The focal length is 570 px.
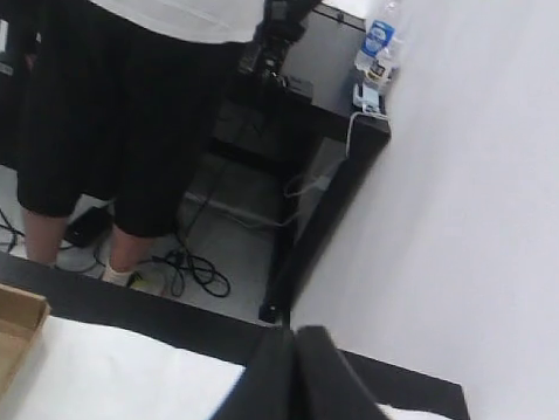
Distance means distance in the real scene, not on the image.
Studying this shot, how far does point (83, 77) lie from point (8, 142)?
2.819ft

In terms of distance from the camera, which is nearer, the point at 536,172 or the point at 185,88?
the point at 536,172

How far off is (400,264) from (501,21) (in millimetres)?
465

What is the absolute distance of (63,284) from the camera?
65.8cm

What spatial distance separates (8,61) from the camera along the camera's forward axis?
1.642m

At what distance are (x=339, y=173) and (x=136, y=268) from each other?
0.579m

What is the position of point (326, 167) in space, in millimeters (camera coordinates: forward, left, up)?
(1661, -138, 123)

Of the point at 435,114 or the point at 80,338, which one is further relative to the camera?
the point at 435,114

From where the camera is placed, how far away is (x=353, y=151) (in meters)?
1.416

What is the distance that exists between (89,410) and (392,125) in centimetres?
103.9

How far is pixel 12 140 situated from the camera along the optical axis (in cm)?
178.6

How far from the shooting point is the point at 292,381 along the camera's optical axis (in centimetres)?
9.5

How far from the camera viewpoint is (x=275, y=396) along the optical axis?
8.8cm

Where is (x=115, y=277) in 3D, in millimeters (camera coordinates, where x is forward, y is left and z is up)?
(1497, 424, -175)

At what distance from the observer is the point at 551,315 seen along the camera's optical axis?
61.9cm

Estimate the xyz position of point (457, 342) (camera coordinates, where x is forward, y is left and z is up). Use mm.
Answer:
(797, -249, -185)

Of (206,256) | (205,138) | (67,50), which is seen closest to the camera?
(67,50)

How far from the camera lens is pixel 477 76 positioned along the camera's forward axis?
1.005m

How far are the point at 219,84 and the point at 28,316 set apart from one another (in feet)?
2.122

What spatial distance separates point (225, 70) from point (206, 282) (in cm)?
91.6

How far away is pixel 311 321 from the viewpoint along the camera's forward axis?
153.8 centimetres

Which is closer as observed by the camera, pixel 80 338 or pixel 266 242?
pixel 80 338

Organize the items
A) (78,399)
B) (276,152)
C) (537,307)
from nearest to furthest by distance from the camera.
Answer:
(78,399) < (537,307) < (276,152)
